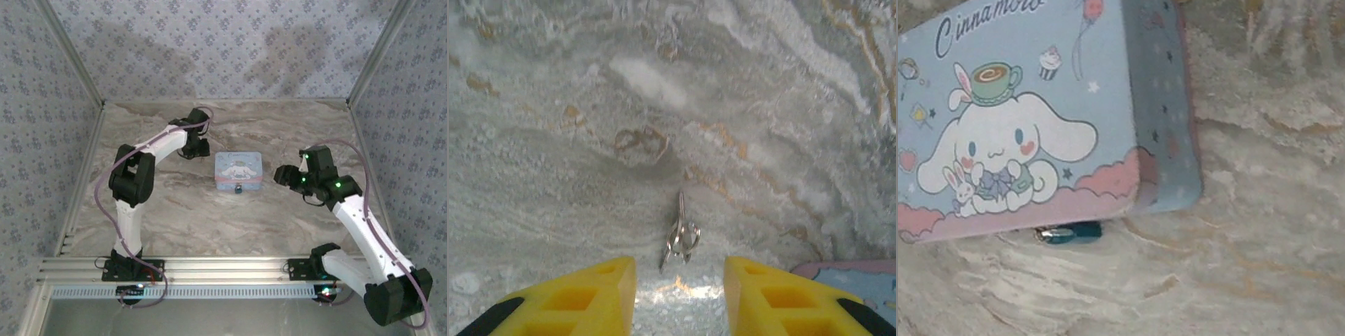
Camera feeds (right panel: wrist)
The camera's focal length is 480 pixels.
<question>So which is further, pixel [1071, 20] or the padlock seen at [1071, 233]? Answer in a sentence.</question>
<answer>Given pixel [1071, 20] and the padlock seen at [1071, 233], the farther one from the lens is the padlock seen at [1071, 233].</answer>
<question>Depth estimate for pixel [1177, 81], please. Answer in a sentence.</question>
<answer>The distance between the lens and pixel [1177, 81] is 25.9 cm.</answer>
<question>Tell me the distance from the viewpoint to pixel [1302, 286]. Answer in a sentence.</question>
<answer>The image puts pixel [1302, 286] at a depth of 23.3 cm.</answer>
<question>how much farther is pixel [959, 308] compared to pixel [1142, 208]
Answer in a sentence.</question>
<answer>The depth gap between pixel [1142, 208] and the farther pixel [959, 308] is 15.1 cm.</answer>
